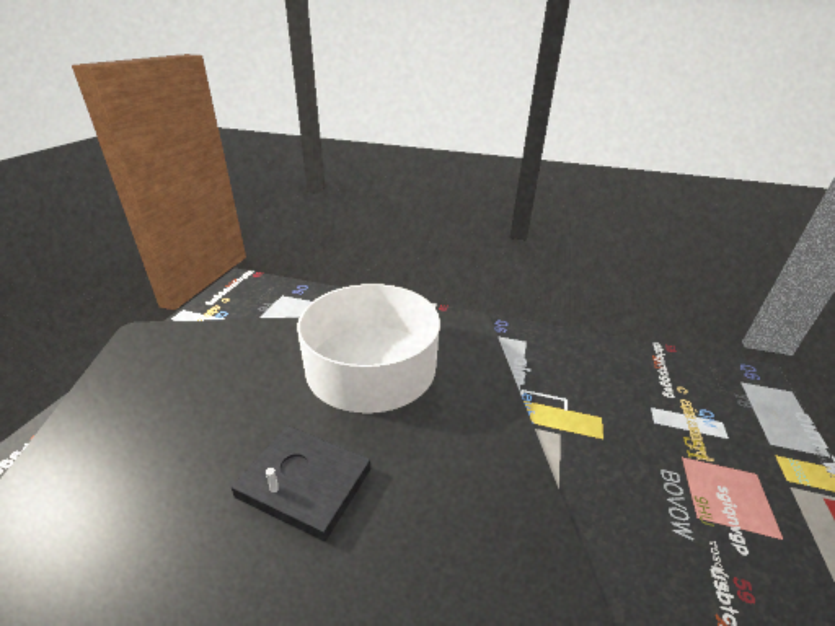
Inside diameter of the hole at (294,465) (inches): 0.9
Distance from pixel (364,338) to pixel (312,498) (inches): 8.4
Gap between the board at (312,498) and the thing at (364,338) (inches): 1.8
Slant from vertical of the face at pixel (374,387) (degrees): 1
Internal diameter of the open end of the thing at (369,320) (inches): 5.4
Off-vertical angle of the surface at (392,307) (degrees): 1
